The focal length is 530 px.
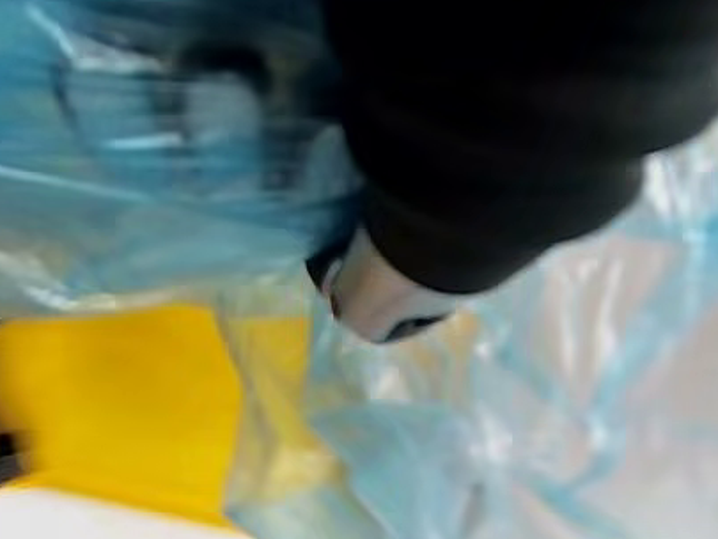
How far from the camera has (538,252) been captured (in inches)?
3.29

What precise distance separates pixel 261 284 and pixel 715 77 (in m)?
0.106

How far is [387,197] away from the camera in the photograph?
0.076m

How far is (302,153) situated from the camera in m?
0.089

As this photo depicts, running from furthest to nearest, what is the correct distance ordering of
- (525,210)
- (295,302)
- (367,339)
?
(295,302) > (367,339) > (525,210)

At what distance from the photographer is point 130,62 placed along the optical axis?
87 mm

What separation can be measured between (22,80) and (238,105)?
36mm

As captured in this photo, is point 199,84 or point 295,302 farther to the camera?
point 295,302

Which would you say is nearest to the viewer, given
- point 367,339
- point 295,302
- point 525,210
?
point 525,210

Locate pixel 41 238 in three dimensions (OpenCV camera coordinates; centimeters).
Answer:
(-6.2, -0.6, 10.0)

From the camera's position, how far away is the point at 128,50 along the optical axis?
0.085 m

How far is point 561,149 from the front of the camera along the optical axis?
0.217ft

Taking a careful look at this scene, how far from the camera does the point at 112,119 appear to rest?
9.3cm

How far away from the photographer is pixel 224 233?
0.112 meters

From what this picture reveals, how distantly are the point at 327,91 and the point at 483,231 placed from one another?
33 millimetres

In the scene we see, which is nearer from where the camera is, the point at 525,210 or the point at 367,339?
the point at 525,210

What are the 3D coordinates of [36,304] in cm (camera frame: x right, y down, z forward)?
(-7.7, 0.8, 12.1)

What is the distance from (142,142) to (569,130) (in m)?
0.074

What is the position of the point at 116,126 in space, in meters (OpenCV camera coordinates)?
(-0.044, -0.026, 0.094)

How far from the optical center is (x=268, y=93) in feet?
0.282

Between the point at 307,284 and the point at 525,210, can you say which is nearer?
the point at 525,210

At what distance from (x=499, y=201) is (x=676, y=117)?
21 millimetres

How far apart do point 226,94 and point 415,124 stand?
38 mm
